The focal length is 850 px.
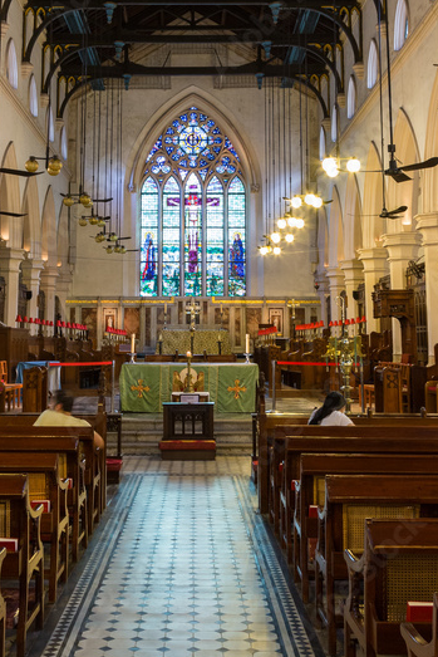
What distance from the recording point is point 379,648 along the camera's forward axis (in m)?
3.62

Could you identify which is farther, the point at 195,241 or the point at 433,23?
the point at 195,241

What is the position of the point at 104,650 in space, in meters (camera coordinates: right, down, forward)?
(-0.63, 1.73, 4.88)

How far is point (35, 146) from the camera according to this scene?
21.2 m

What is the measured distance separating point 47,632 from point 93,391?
13.0m

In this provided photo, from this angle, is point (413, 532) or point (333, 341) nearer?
point (413, 532)

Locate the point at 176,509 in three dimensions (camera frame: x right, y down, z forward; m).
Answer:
(-0.43, 1.76, 8.73)

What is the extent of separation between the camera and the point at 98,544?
287 inches

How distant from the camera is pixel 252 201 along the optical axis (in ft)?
90.3

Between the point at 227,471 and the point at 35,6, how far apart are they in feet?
43.2

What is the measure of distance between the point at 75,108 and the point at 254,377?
49.3 ft

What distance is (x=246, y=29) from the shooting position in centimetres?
2332

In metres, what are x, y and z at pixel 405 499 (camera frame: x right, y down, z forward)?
(0.88, 0.79, 4.17)

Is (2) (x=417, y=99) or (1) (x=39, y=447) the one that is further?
(2) (x=417, y=99)

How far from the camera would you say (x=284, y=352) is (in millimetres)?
22228

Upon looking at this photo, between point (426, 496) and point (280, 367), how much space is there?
58.0 feet

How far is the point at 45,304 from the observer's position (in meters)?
24.5

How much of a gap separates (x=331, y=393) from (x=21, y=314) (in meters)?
15.1

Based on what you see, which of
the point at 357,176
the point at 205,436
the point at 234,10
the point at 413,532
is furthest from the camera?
the point at 234,10

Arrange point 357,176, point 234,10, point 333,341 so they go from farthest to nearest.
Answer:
point 234,10, point 357,176, point 333,341

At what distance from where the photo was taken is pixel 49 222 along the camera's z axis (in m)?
24.2

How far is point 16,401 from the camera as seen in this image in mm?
15770

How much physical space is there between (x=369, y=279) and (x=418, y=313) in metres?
3.97
